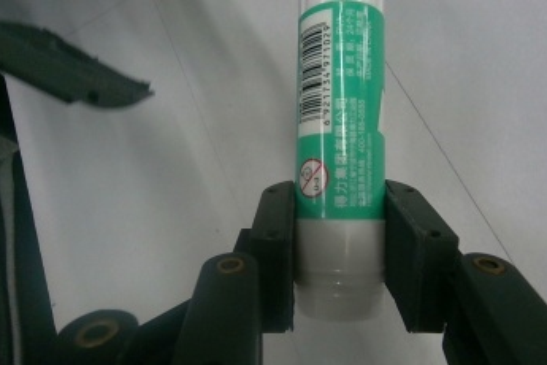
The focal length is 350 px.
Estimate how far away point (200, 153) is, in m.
0.171
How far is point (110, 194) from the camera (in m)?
0.176
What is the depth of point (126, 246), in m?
0.168
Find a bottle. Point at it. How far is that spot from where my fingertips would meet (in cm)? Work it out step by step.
Where the fingertips would meet: at (334, 210), depth ≈ 11.2 cm
Bottle: at (341, 37), depth ≈ 7.4 cm
Ahead = object depth - fingertip depth = 7.4 - 11.2 = -3.8 cm
Right of the fingertips ≈ -0.1 cm
Down from the fingertips ≈ -3.9 cm
Distance = √(ahead² + right² + down²) = √((-3.8)² + (-0.1)² + (-3.9)²) = 5.4 cm
